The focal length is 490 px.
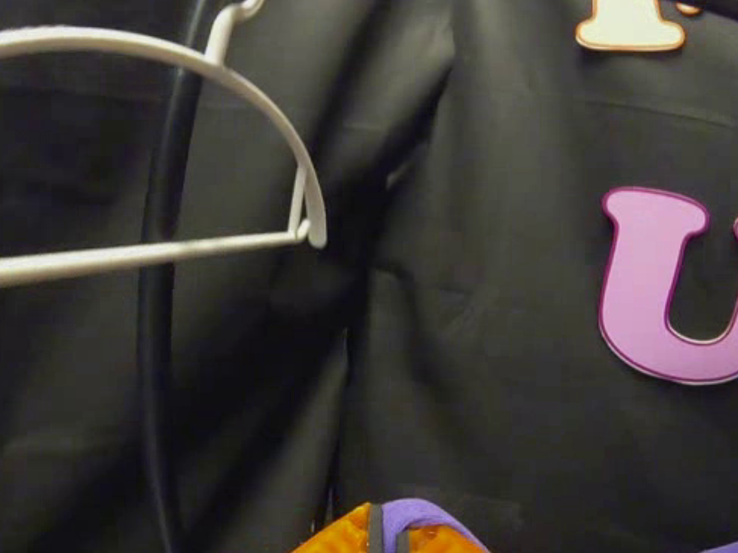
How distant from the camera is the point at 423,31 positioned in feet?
2.09

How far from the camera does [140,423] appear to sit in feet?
1.45

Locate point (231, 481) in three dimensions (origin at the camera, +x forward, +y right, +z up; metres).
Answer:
(0.617, -0.201, -0.330)

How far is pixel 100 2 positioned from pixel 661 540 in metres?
1.05

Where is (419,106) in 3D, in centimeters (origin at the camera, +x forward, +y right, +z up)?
(64.4, 6.9, 27.3)

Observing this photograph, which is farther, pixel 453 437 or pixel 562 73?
pixel 453 437

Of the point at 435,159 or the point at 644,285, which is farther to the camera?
the point at 435,159

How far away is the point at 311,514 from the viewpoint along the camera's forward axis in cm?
74.6

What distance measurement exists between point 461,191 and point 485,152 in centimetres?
7.5

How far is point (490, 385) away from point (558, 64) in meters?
0.56

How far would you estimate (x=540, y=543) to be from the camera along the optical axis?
656 mm

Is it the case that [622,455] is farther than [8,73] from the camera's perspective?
Yes

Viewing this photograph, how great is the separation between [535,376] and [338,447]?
0.38 meters

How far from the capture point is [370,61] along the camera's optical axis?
23.10 inches

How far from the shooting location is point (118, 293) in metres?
0.42

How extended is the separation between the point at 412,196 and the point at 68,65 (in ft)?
1.66

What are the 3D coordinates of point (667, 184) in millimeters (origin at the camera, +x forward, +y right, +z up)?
(547, 395, 143)

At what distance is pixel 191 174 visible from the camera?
44.8cm

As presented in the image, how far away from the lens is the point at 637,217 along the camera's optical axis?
571 millimetres

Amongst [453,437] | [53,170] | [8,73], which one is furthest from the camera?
[453,437]

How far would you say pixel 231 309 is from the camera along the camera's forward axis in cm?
51.5

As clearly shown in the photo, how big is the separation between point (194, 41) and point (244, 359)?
44.3 cm

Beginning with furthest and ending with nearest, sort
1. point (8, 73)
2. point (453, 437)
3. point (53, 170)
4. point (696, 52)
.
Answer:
1. point (453, 437)
2. point (696, 52)
3. point (53, 170)
4. point (8, 73)
